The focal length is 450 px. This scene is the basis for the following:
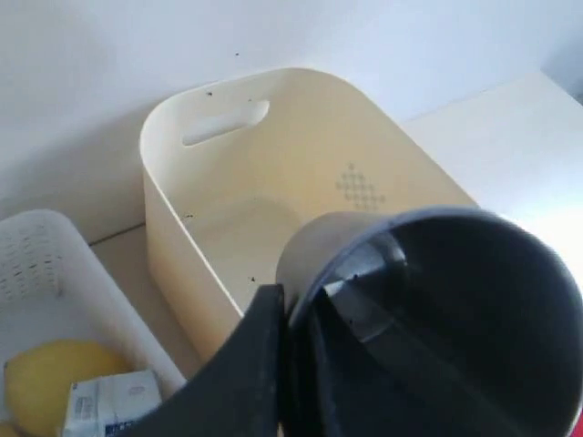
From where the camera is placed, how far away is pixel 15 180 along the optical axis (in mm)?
258

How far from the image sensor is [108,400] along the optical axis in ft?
0.723

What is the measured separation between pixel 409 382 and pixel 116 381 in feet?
0.540

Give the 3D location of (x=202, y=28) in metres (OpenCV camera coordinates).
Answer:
(-0.048, -0.094, 0.250)

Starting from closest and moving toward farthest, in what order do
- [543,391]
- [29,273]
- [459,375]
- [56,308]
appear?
[543,391] < [459,375] < [29,273] < [56,308]

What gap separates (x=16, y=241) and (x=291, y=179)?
8.69 inches

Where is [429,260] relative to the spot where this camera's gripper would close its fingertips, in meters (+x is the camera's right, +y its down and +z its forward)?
(0.045, -0.011, 0.032)

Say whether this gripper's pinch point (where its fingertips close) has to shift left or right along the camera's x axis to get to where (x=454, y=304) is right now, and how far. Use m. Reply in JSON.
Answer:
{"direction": "right", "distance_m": 0.051}

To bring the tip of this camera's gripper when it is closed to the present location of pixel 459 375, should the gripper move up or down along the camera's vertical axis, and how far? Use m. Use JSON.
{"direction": "down", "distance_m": 0.023}

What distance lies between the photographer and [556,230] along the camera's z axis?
1.764 ft

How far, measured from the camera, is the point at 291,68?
0.331m

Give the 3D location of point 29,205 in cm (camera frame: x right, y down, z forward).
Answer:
(-16.0, 0.4, 27.9)

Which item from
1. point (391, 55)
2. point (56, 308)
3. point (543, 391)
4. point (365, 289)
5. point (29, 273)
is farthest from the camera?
point (391, 55)

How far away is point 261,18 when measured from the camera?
0.272 metres

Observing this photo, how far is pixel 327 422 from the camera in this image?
0.061 m

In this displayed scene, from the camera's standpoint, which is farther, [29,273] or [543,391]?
[29,273]

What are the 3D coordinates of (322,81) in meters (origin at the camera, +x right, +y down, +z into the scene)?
(0.025, -0.090, 0.345)

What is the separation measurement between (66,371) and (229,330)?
0.325 feet

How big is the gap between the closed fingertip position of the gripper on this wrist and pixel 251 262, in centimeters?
27.1

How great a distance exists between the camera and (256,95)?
33.2cm

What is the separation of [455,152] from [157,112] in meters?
0.420

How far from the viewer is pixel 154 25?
9.01 inches

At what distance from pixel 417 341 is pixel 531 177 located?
516 millimetres

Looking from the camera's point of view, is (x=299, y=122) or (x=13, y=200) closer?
(x=13, y=200)

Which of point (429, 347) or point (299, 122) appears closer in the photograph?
point (429, 347)

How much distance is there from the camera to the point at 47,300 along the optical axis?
0.322 metres

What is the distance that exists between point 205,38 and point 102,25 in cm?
6.1
